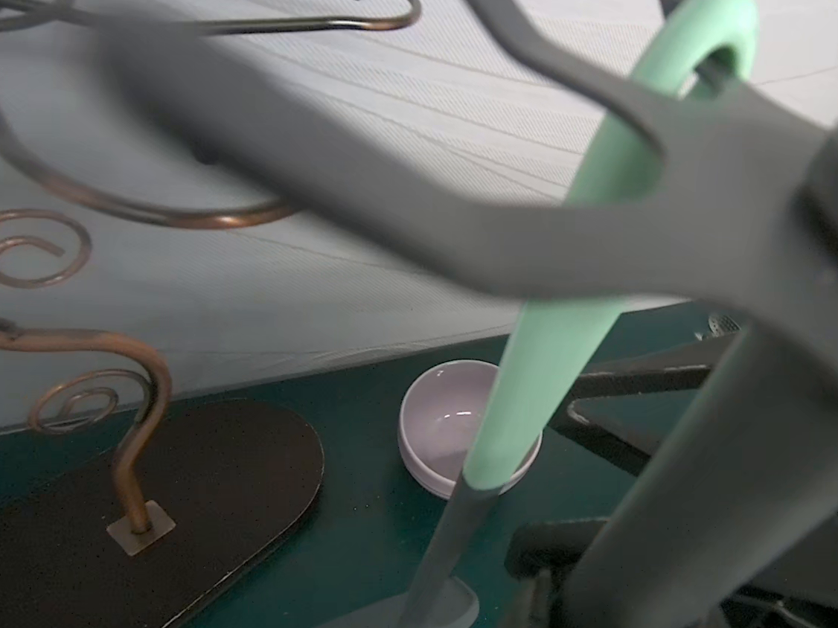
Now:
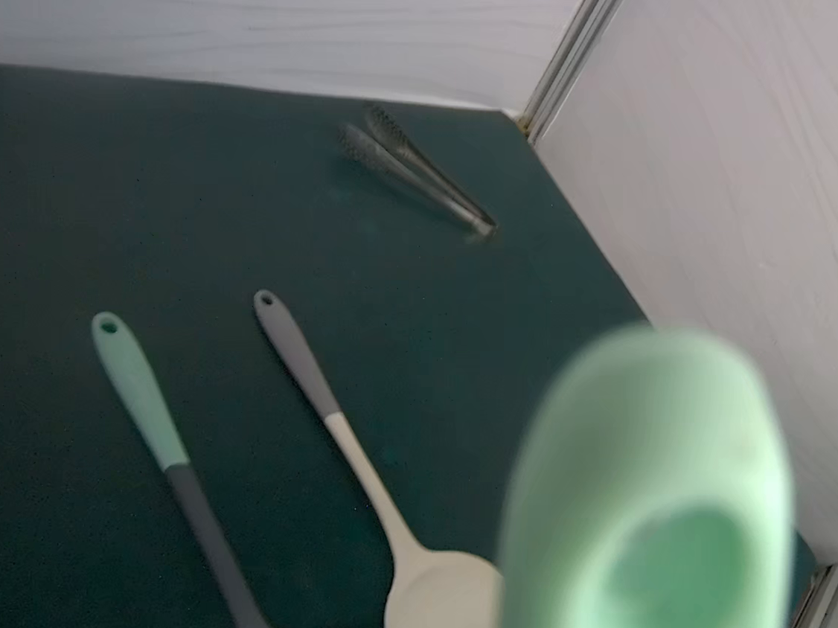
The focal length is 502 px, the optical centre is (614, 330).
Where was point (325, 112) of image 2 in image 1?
[683, 321]
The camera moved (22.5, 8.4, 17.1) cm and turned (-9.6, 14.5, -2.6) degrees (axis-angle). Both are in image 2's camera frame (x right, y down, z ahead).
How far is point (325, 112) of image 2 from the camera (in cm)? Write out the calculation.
Same point in image 1: (683, 321)
Lens distortion: small, but non-square pixels can throw off triangulation
Depth: about 52.9 cm
